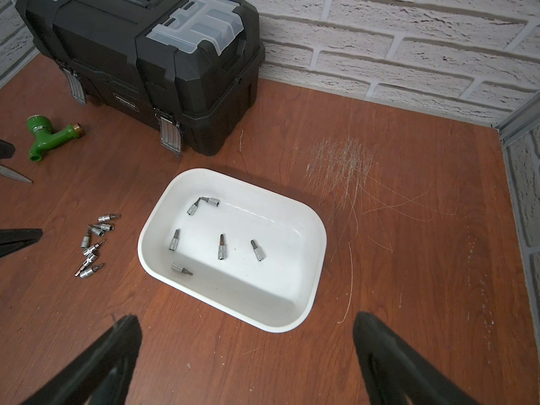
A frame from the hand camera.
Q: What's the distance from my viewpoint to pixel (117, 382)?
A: Approximately 76 millimeters
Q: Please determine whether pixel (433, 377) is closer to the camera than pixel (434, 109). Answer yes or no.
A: Yes
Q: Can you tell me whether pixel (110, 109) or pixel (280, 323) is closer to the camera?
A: Pixel (280, 323)
